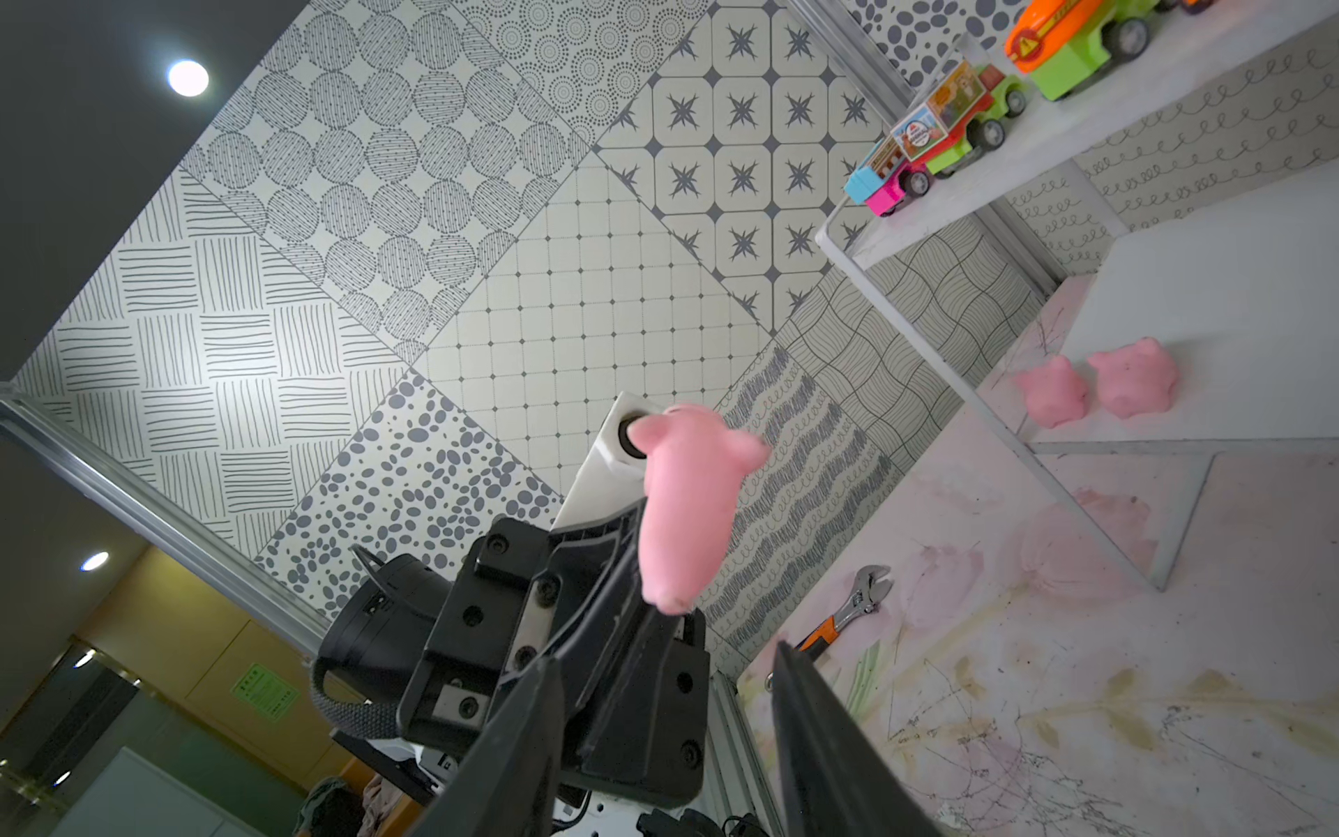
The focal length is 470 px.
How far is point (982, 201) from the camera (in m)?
0.214
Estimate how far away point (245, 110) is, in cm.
54.7
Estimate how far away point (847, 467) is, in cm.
69.3
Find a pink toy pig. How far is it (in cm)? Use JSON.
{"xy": [704, 457], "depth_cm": 10.2}
